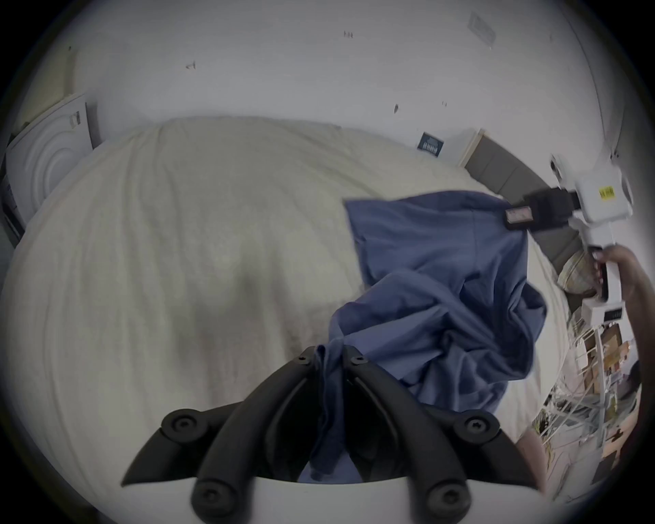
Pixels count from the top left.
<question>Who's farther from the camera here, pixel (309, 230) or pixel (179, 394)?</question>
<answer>pixel (309, 230)</answer>
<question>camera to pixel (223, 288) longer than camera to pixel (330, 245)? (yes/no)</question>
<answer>no</answer>
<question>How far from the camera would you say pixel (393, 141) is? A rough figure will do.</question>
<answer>around 0.82 metres</answer>
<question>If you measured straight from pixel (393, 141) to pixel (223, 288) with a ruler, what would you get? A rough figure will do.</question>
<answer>around 1.00 metres</answer>
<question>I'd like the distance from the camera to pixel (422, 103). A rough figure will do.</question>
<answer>around 0.70 metres</answer>
